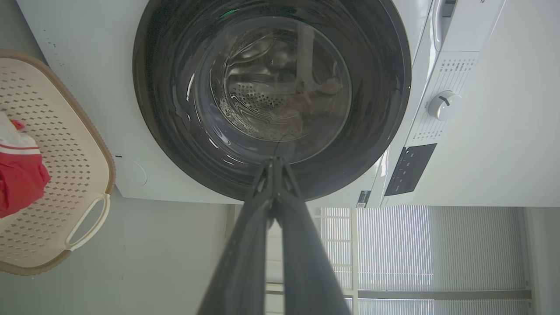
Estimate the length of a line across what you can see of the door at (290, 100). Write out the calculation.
Physical size ≈ 49.6 cm
Endpoints: (137, 100), (406, 100)
Apparent size = 406 - 137 = 269 px
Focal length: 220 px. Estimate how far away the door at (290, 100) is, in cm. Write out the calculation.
Distance = focal length × physical size / apparent size = 220 × 49.6 / 269 = 40.6 cm
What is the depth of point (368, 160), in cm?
44.6
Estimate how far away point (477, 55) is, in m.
0.376
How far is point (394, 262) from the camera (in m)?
1.783
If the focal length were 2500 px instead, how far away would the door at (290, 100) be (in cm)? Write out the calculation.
Distance = focal length × physical size / apparent size = 2500 × 49.6 / 269 = 461.0 cm
